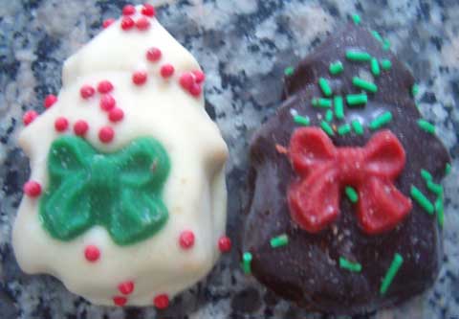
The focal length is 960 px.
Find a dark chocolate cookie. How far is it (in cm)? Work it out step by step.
Location: (346, 182)
Edge pixels: (338, 311), (355, 27)
Span in pixels = √((355 − 338)² + (311 − 27)²) = 285 px
Actual span ≈ 5.3 cm
Distance = focal length × actual span ÷ span in pixels = 960 × 5.3 ÷ 285 = 17.9 cm
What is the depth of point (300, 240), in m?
0.18
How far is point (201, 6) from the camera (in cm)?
21.4
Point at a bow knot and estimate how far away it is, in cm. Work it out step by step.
Location: (105, 190)
Edge pixels: (45, 193), (162, 187)
Span in pixels = √((162 − 45)² + (193 − 187)²) = 117 px
Actual span ≈ 2.2 cm
Distance = focal length × actual span ÷ span in pixels = 960 × 2.2 ÷ 117 = 18.1 cm
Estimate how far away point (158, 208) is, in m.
0.18
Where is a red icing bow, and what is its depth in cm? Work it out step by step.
Location: (343, 173)
Edge pixels: (295, 170), (410, 201)
Span in pixels = √((410 − 295)² + (201 − 170)²) = 119 px
Actual span ≈ 2.2 cm
Distance = focal length × actual span ÷ span in pixels = 960 × 2.2 ÷ 119 = 17.7 cm
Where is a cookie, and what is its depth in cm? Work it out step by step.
Location: (124, 171)
Edge pixels: (113, 304), (139, 8)
Span in pixels = √((139 − 113)² + (304 − 8)²) = 297 px
Actual span ≈ 5.6 cm
Distance = focal length × actual span ÷ span in pixels = 960 × 5.6 ÷ 297 = 18.1 cm
